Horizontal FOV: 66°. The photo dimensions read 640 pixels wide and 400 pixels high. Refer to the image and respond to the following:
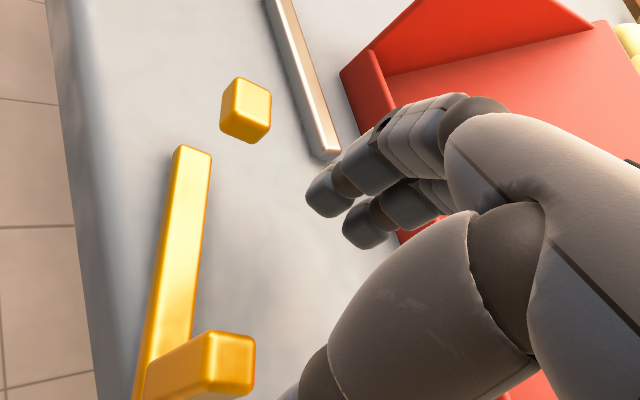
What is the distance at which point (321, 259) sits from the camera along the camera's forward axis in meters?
0.24

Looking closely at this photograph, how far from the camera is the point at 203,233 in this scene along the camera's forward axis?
19.4 centimetres

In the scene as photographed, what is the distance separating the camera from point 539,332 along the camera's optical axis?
0.06m

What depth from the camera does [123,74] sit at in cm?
21.5

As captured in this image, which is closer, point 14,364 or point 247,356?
point 247,356

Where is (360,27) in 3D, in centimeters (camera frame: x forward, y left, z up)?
(36.9, -3.1, 13.0)

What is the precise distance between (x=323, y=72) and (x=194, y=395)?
0.23 m

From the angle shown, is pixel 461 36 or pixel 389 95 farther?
pixel 461 36

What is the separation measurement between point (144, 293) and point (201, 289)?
22 millimetres

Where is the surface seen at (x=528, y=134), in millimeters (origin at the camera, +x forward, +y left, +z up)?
(87, -37, 12)

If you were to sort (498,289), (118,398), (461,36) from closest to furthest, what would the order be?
(498,289)
(118,398)
(461,36)

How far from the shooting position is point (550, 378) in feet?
0.20

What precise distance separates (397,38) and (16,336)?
897mm

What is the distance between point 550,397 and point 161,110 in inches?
9.94

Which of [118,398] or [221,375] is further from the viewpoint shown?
[118,398]

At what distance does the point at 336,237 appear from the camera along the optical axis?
25.3 cm

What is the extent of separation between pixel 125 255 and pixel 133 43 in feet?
0.34

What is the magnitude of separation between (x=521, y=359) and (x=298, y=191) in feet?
0.61

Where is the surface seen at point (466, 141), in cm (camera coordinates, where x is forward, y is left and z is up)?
(9.7, -2.9, 1.2)

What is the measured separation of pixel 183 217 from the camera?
0.624ft

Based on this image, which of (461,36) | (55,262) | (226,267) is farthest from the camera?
(55,262)

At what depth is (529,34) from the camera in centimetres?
33.8

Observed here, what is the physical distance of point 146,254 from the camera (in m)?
0.18
